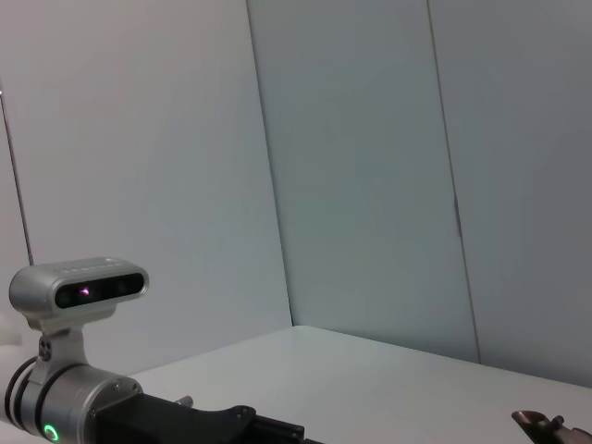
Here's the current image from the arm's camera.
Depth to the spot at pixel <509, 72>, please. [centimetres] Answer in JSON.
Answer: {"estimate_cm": 60.5}
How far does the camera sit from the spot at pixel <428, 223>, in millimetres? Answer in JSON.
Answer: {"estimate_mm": 736}
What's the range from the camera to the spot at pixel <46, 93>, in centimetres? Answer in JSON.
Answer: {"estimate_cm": 78.6}
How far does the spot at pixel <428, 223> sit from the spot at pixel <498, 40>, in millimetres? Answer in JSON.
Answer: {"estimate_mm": 239}
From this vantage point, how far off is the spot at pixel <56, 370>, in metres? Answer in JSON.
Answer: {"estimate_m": 0.358}
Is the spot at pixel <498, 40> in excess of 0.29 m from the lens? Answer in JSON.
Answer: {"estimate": true}
